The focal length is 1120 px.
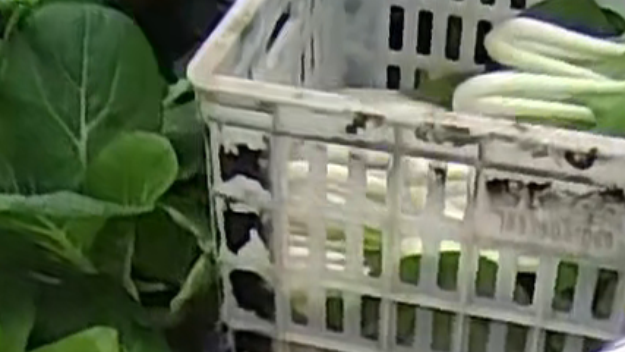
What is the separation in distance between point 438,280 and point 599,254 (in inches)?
4.56

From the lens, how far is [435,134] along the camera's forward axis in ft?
2.33

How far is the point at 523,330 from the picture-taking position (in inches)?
31.08

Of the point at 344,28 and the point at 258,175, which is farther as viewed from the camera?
the point at 344,28

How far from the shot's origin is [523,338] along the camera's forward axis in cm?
79.4

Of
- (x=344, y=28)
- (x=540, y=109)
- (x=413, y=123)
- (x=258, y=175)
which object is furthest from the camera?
(x=344, y=28)

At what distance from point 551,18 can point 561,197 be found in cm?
31.2

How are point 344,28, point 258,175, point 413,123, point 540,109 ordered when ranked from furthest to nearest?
point 344,28 > point 540,109 > point 258,175 > point 413,123

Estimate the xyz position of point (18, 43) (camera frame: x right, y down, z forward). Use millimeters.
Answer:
(-230, -104, 902)

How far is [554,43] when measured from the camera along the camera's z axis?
97.2 centimetres

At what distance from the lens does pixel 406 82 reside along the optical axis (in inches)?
44.03

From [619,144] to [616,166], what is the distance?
0.02 meters

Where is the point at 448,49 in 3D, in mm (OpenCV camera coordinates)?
(138, -128, 1129)

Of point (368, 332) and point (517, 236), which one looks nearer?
point (517, 236)

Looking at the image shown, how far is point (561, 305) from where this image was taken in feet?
2.56

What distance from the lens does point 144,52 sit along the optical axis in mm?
959

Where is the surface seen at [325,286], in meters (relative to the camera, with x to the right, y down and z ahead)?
(0.010, 0.083, 0.839)

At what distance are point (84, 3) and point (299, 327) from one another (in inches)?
12.92

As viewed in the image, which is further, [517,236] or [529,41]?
[529,41]

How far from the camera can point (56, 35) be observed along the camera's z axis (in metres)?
0.94

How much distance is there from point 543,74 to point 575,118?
2.23 inches

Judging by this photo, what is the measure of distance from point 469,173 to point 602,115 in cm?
18.4

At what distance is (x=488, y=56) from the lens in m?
1.03
